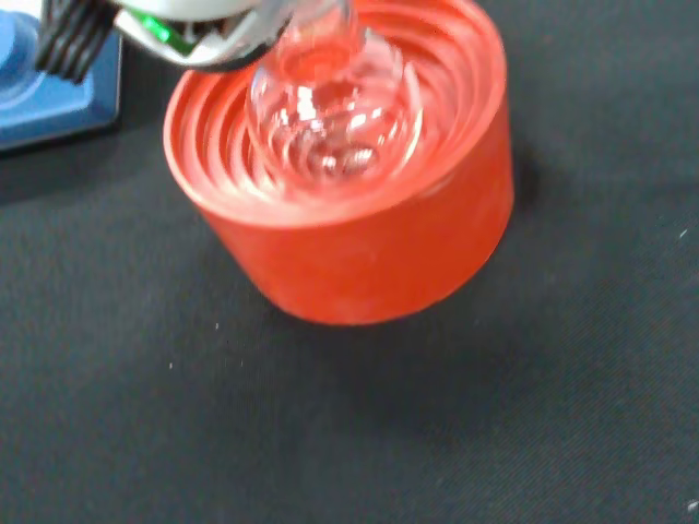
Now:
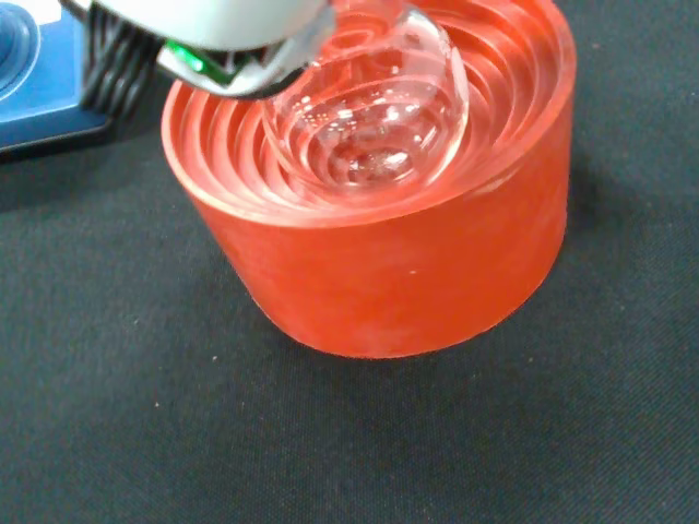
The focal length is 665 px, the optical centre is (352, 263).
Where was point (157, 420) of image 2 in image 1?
[172, 379]
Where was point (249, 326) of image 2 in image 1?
[245, 299]
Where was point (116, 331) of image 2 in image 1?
[132, 304]
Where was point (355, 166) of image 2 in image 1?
[330, 163]
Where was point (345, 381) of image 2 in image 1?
[325, 344]
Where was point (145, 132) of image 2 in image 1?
[148, 122]
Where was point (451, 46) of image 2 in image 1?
[404, 63]
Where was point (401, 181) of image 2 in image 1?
[370, 175]
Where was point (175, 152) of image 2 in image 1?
[174, 157]
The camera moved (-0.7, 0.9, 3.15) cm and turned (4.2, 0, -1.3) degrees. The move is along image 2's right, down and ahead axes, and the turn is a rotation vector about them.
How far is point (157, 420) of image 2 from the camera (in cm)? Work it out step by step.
Match in image 1: (172, 379)
Lens distortion: small
With the camera's turn undone = (172, 379) rotated by (-4.2, 0, 1.3) degrees = (166, 426)
Disparity in x = 166 - 157 = 9 px, too small to triangulate
Depth by eye ≈ 16.5 cm
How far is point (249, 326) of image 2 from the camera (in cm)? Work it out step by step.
Match in image 1: (245, 299)
Lens distortion: small
With the camera's turn undone = (245, 299) rotated by (-4.2, 0, 1.3) degrees = (243, 346)
Disparity in y = 346 - 326 = 20 px
Pixels from centre = 346 - 263 = 83 px
Depth = (focal length * move down - pixels from centre * move ahead) / disparity = (665 * 0.9 - 83 * 3.15) / 20 = (598.5 - 261.45) / 20 = 337.05 / 20 = 16.9 cm
